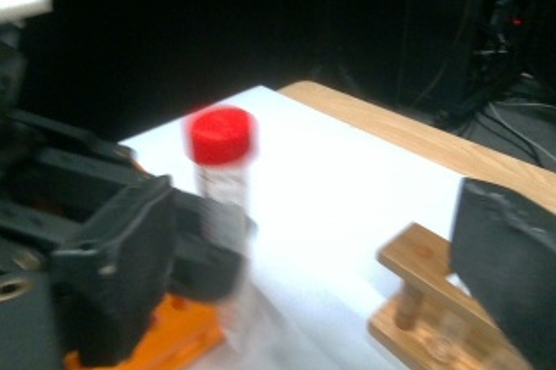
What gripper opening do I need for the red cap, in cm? 1.8 cm.
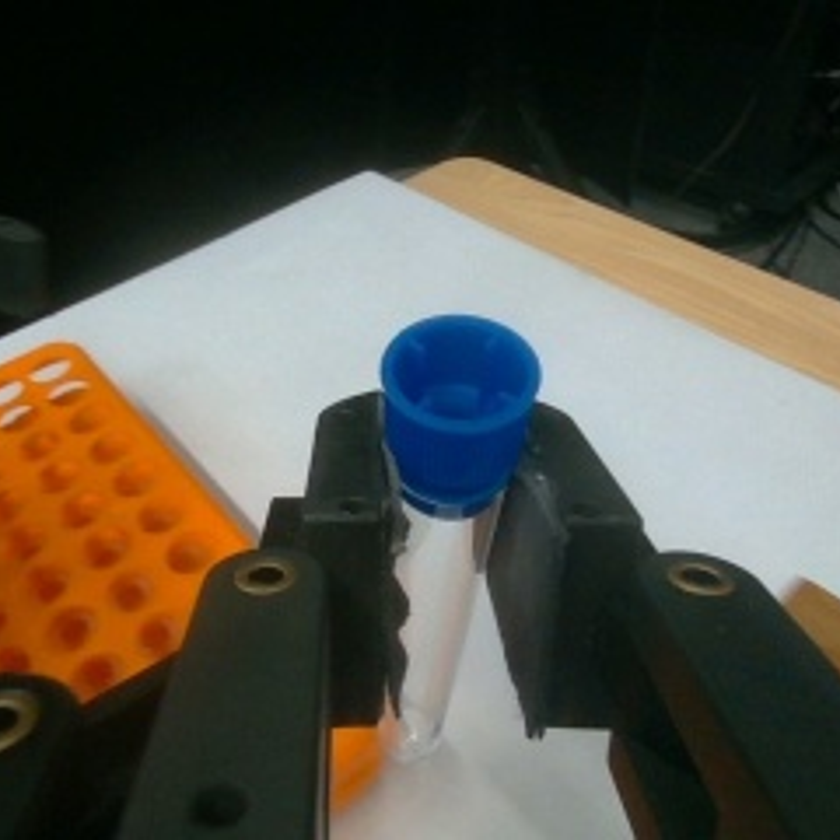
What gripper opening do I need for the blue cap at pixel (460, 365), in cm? 1.2 cm.
